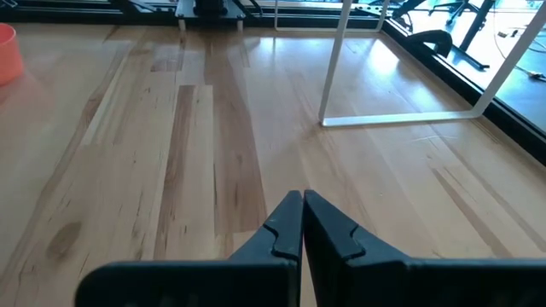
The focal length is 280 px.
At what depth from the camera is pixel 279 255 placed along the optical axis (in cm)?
6.1

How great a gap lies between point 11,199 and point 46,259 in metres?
0.074

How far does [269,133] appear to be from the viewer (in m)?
0.315

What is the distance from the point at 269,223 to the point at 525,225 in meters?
0.283

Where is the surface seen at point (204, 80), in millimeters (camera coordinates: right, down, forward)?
(-102, -104, 387)

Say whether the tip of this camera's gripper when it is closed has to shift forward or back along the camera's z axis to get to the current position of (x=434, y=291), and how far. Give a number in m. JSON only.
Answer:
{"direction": "back", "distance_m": 0.072}

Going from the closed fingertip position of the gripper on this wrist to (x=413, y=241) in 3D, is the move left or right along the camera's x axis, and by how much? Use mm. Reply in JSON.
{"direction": "right", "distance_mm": 100}

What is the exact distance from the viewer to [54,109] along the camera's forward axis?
0.317 metres

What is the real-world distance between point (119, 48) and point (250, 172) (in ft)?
1.104

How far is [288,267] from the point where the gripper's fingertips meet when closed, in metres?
0.073

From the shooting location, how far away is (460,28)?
9.813 ft

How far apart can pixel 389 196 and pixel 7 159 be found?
357mm

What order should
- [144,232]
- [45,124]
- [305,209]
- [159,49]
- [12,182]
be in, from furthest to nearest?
[159,49], [45,124], [12,182], [144,232], [305,209]

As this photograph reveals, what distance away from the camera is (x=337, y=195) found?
25.8cm

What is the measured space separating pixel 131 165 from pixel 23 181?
87mm

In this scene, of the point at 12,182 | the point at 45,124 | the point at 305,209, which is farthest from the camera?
the point at 45,124

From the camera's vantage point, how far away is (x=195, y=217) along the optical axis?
0.230 m

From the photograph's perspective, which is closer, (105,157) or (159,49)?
(105,157)

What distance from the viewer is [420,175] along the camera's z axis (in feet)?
0.934

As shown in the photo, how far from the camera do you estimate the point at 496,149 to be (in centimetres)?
32.6

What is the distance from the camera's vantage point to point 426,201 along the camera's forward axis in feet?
0.854

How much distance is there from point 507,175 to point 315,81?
0.255 meters

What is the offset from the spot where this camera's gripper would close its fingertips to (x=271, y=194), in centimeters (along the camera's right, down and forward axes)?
(-1.6, 1.6, 14.5)

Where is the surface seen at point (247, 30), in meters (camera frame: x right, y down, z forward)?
(-0.058, -0.239, 0.533)

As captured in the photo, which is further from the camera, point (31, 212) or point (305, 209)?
point (31, 212)

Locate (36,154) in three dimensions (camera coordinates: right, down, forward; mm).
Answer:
(-231, -1, 266)
